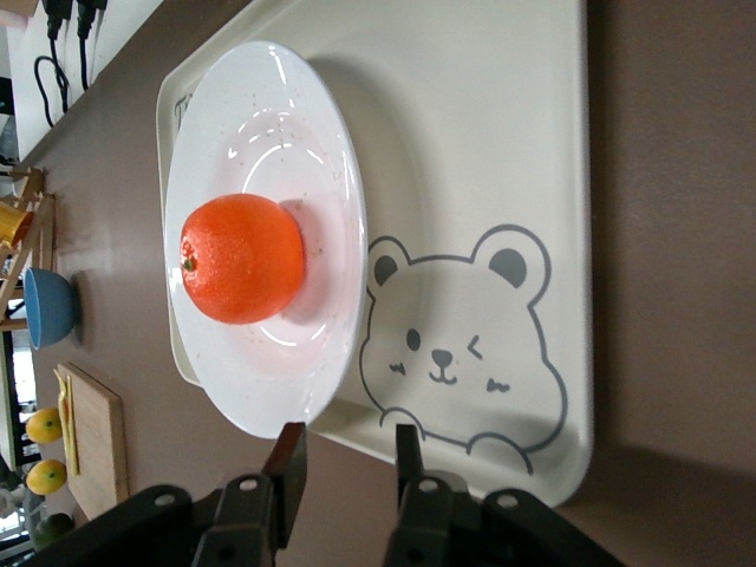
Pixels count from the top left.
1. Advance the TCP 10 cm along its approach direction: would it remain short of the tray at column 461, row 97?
no
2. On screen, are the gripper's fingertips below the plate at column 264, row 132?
yes
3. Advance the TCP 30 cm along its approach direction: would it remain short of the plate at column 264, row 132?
no
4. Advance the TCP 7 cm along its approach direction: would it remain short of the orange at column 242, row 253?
yes
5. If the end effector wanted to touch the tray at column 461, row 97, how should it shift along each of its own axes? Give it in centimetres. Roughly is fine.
5 cm to the right, 14 cm up and 5 cm forward
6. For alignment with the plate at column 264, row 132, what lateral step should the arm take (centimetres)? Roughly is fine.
6 cm to the left
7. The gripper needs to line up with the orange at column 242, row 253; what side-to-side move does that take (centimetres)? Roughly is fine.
6 cm to the left
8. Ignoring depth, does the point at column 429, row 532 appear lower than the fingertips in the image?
yes
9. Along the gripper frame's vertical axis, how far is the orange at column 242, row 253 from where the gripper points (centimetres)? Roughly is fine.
7 cm up
